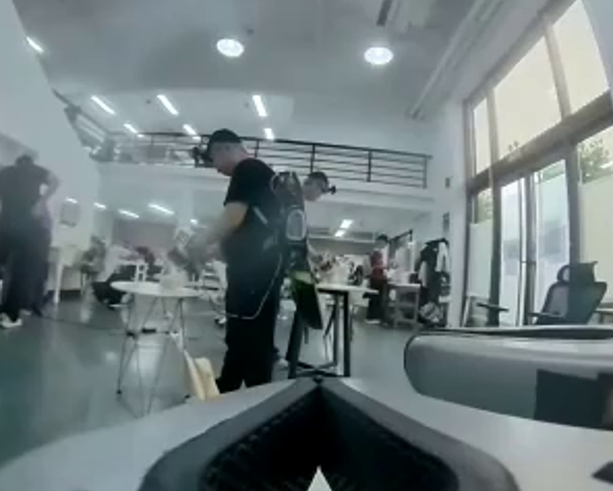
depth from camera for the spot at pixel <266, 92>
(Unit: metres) About 6.959 m.
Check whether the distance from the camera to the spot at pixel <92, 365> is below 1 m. No
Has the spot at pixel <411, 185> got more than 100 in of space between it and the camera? Yes
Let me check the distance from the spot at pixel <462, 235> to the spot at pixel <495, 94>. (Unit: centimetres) I'd say 248.2 cm.
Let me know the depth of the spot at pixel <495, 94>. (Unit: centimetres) The depth is 436.1 cm.
